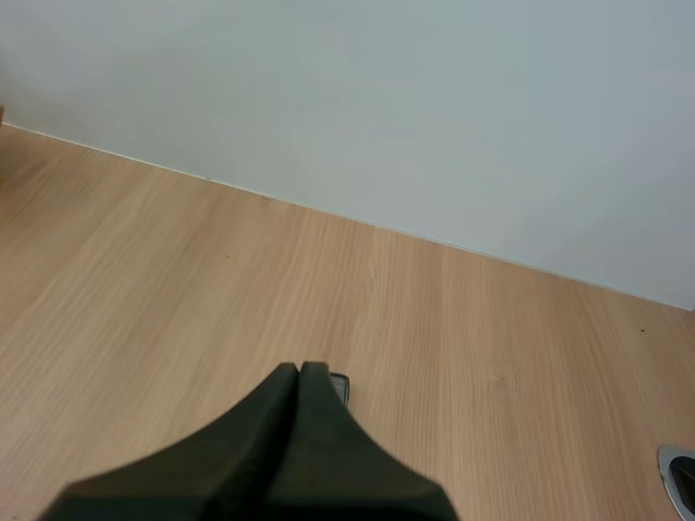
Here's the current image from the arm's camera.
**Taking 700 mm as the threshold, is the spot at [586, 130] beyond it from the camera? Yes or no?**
No

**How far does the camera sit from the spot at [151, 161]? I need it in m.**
0.487 m

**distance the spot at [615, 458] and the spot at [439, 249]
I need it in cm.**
26.0 cm

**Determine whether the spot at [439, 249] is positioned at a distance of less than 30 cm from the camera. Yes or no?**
No

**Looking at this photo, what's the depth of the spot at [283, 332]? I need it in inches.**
14.8 in

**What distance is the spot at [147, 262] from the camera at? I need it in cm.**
39.7 cm

